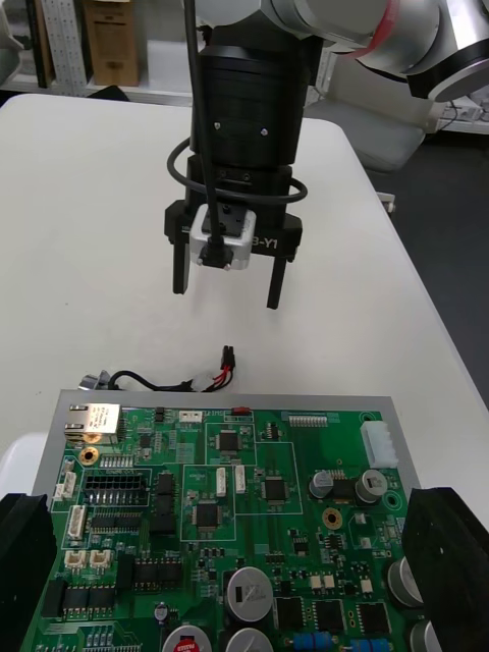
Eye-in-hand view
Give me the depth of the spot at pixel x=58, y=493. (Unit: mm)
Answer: Roughly 179 millimeters
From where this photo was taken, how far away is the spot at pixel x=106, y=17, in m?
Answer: Roughly 2.080 meters
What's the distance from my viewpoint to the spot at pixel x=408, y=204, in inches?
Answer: Roughly 91.6 inches
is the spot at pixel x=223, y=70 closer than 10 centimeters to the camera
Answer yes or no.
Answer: No
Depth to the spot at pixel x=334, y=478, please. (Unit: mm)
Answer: Roughly 201 millimeters
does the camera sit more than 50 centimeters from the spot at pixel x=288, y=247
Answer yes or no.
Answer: No
